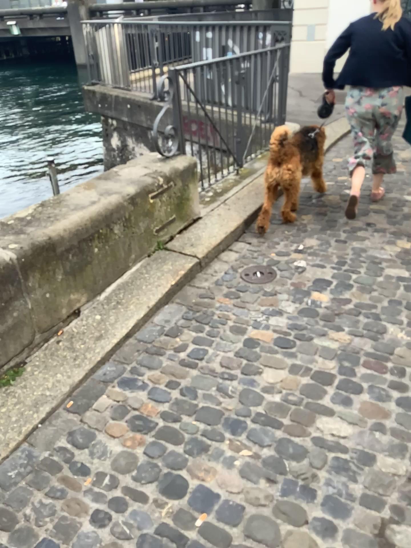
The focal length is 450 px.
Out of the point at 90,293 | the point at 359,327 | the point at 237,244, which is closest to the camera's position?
the point at 359,327

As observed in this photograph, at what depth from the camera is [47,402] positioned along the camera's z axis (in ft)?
6.48

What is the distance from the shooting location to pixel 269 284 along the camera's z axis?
2.71 m

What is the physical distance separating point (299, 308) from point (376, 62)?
69.1 inches

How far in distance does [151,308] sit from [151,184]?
0.84 m

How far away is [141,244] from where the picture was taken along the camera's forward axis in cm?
294

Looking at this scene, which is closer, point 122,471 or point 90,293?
point 122,471

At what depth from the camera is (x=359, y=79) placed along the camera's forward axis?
3.00 m

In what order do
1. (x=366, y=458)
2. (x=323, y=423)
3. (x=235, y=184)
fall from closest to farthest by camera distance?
(x=366, y=458), (x=323, y=423), (x=235, y=184)

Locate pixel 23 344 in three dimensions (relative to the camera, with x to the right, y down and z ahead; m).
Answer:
(-0.88, 0.37, 2.17)

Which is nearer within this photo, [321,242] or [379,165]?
[321,242]

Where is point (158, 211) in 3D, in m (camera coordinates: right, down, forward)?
(-0.31, -0.38, 3.02)

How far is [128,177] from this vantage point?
2891mm

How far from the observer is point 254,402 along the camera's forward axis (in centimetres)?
190

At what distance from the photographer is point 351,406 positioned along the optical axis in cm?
183

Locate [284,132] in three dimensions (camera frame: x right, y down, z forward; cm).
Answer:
(55, -93, 308)

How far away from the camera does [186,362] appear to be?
85.4 inches

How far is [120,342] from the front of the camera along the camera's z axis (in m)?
2.32

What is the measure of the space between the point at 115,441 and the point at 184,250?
59.1 inches

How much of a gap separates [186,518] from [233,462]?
268 mm

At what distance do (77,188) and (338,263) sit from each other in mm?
1689

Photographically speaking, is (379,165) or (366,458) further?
(379,165)

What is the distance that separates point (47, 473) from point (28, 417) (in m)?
0.31
